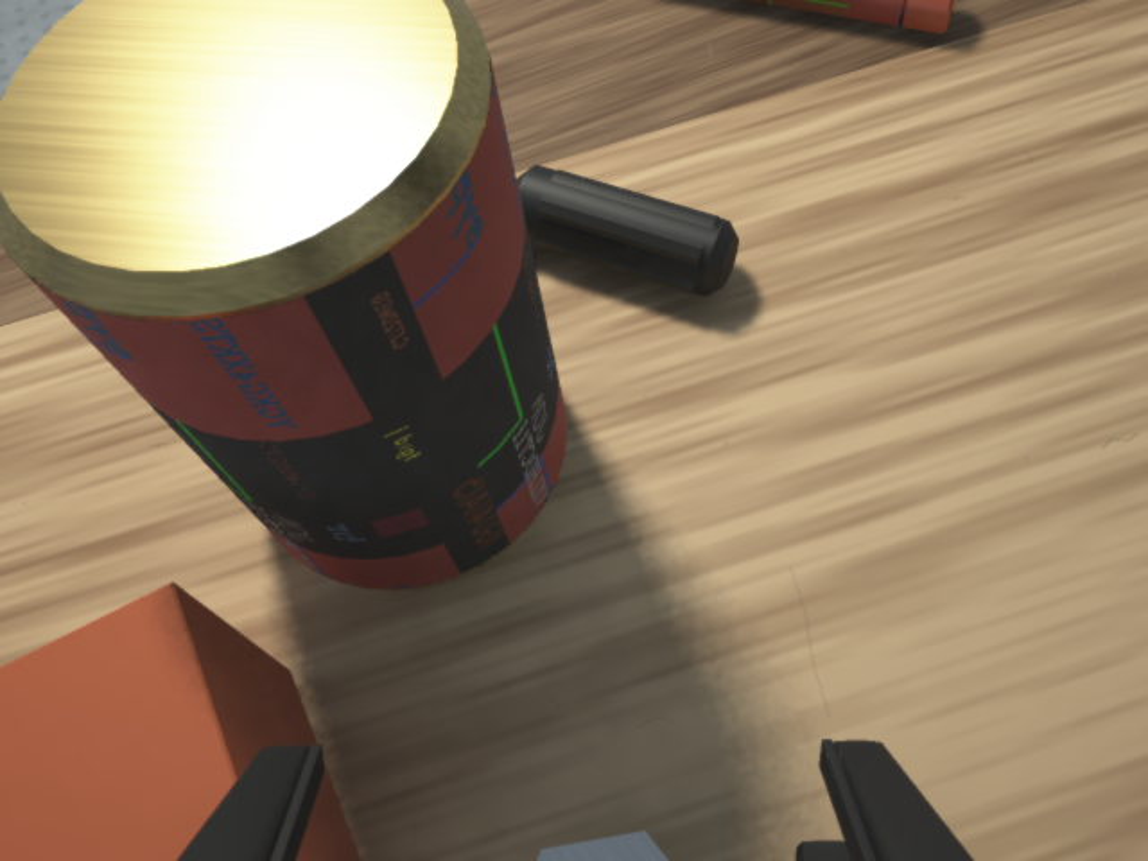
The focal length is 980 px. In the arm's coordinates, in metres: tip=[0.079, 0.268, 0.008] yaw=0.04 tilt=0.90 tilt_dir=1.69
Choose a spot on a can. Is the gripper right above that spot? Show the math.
Can: pixel (300, 262)
Where the gripper would land if lowered straight down: (605, 817)
Error right in the picture ≈ -0.029 m
Error up in the picture ≈ 0.052 m
Picture right, in the arm's axes = (cos(yaw), sin(yaw)) = (cos(0.04), sin(0.04)) = (0.999, 0.040)
Picture up, in the arm's axes = (-sin(yaw), cos(yaw)) = (-0.040, 0.999)
Move = error right × picture right + error up × picture up = -0.029 × (0.999, 0.040) + 0.052 × (-0.040, 0.999) = (-0.031, 0.051) m
Target = tip + move = (0.079, 0.268) + (-0.031, 0.051) = (0.048, 0.319) m
Distance to move = √((-0.031)² + 0.051²) = 0.060 m
Lined up (within 0.02 m)? 0.060 ≥ 0.02, so no
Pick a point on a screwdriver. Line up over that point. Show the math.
Screwdriver: pixel (628, 230)
Where the gripper would land if lowered straight down: (605, 817)
Error right in the picture ≈ 0.010 m
Error up in the picture ≈ 0.129 m
Picture right, in the arm's axes = (cos(yaw), sin(yaw)) = (cos(0.04), sin(0.04)) = (0.999, 0.040)
Picture up, in the arm's axes = (-sin(yaw), cos(yaw)) = (-0.040, 0.999)
Move = error right × picture right + error up × picture up = 0.010 × (0.999, 0.040) + 0.129 × (-0.040, 0.999) = (0.005, 0.129) m
Target = tip + move = (0.079, 0.268) + (0.005, 0.129) = (0.084, 0.397) m
Distance to move = √(0.005² + 0.129²) = 0.129 m
Lined up before the move (within 0.02 m)? 0.129 ≥ 0.02, so no
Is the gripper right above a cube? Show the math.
Cube: pixel (144, 736)
Where the gripper would land if lowered straight down: (605, 817)
Error right in the picture ≈ -0.066 m
Error up in the picture ≈ 0.007 m
Picture right, in the arm's axes = (cos(yaw), sin(yaw)) = (cos(0.04), sin(0.04)) = (0.999, 0.040)
Picture up, in the arm's axes = (-sin(yaw), cos(yaw)) = (-0.040, 0.999)
Move = error right × picture right + error up × picture up = -0.066 × (0.999, 0.040) + 0.007 × (-0.040, 0.999) = (-0.066, 0.004) m
Target = tip + move = (0.079, 0.268) + (-0.066, 0.004) = (0.013, 0.272) m
Distance to move = √((-0.066)² + 0.004²) = 0.066 m
Lined up (within 0.02 m)? 0.066 ≥ 0.02, so no
